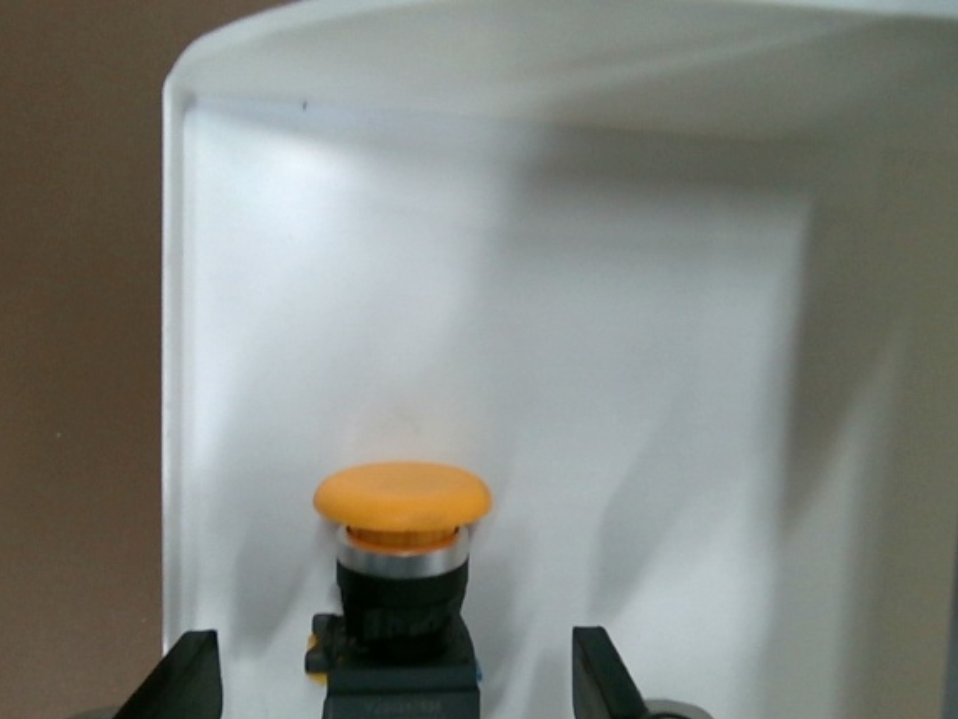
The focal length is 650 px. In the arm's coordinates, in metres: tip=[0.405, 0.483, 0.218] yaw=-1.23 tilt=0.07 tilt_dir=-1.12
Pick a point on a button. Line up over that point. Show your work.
Button: at (399, 632)
Where the gripper would land: (395, 643)
Gap right in the picture ≈ 0.000 m
Gap up in the picture ≈ 0.016 m
Picture right, in the arm's axes = (cos(yaw), sin(yaw)) = (cos(-1.23), sin(-1.23)) = (0.334, -0.942)
Picture up, in the arm's axes = (-sin(yaw), cos(yaw)) = (0.942, 0.334)
Move = gap right · picture right + gap up · picture up = 0.000 · (0.334, -0.942) + 0.016 · (0.942, 0.334) = (0.015, 0.005) m
Goal = tip + move = (0.405, 0.483) + (0.015, 0.005) = (0.420, 0.488) m
Length of the move = √(0.015² + 0.005²) = 0.016 m
Lined up already (within 0.02 m)? 0.016 < 0.02, so yes
